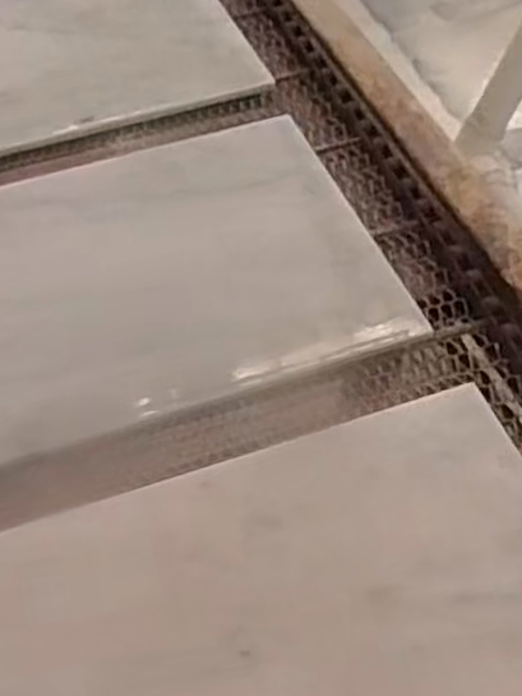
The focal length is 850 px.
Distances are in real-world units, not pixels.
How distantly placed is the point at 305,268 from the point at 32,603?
39.0cm

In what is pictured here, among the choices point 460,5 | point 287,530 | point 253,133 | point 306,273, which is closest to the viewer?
point 287,530

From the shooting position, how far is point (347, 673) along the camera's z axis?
0.560 m

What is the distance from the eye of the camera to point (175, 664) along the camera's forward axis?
0.538 meters

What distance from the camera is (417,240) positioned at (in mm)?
821

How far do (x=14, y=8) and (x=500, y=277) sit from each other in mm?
603

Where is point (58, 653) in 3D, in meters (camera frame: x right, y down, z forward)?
(-0.132, 0.199, 0.525)

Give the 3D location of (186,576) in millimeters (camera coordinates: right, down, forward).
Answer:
(-51, 158, 569)

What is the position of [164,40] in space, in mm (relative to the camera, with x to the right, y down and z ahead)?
(-109, -332, 945)

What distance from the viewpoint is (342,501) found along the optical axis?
2.098ft

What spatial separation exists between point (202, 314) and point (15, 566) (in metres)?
0.280

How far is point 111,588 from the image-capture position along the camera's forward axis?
0.552 m

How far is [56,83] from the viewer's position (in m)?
0.898

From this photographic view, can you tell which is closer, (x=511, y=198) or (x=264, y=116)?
(x=264, y=116)

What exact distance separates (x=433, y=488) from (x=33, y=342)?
0.345m

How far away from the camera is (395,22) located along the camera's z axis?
225.3 cm

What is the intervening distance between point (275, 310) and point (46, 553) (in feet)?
0.981

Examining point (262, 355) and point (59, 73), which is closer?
point (262, 355)

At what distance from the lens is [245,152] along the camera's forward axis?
2.848 feet

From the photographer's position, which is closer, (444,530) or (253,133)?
(444,530)

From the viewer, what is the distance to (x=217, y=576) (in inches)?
22.68

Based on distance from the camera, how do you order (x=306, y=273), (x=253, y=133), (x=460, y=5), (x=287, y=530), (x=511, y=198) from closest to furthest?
(x=287, y=530)
(x=306, y=273)
(x=253, y=133)
(x=511, y=198)
(x=460, y=5)

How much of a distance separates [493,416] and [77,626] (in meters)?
0.374
